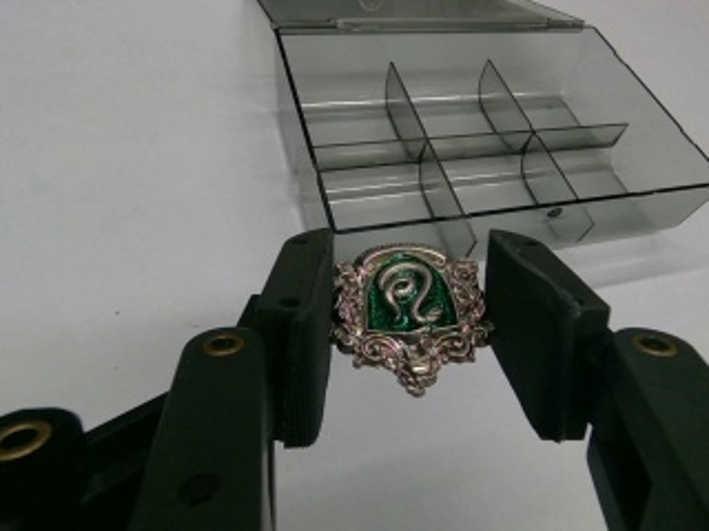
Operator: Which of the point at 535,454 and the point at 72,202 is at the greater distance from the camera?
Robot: the point at 72,202
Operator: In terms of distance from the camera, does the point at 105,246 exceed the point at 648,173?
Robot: no
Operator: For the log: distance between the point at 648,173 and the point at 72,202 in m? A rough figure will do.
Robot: 0.28m
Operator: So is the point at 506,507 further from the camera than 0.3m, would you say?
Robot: no
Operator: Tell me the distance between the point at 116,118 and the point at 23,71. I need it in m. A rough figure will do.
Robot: 0.06m
